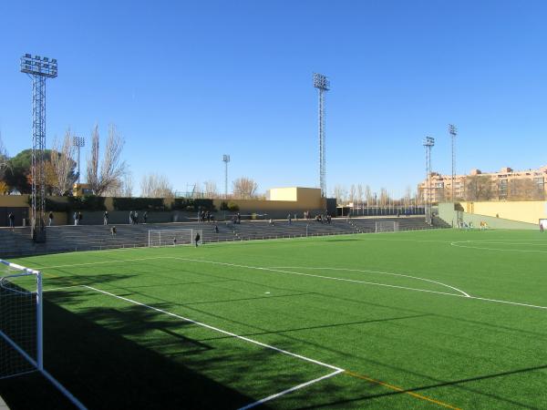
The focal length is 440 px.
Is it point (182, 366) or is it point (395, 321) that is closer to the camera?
point (182, 366)

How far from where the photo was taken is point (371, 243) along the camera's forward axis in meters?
37.8

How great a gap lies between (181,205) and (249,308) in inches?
1962

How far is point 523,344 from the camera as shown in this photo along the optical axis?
8242 millimetres

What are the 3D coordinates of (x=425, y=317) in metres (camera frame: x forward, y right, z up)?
(10.56, 3.67, -2.72)

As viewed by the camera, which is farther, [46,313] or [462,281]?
[462,281]

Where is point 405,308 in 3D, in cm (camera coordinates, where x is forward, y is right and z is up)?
(1158, 349, -274)

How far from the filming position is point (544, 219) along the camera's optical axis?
64.9 m

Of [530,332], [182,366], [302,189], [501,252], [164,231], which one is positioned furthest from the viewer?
[302,189]

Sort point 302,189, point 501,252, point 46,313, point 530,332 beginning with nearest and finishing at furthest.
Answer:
point 530,332, point 46,313, point 501,252, point 302,189

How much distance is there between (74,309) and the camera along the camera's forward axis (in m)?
11.6

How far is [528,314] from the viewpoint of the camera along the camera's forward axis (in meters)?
10.8

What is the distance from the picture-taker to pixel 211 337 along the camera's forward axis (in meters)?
8.94

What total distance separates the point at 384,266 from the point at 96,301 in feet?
44.2

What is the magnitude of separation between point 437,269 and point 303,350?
13.9m

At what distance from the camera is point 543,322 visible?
391 inches

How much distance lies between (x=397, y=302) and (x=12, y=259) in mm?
26411

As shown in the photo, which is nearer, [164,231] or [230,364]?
[230,364]

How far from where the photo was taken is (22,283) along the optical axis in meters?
15.5

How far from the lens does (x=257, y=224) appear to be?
55.3 metres

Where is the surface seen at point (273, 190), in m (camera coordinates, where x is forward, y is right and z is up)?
(75.75, -0.08, 2.45)

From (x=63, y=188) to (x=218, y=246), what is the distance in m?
35.2

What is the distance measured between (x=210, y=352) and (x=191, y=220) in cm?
5091
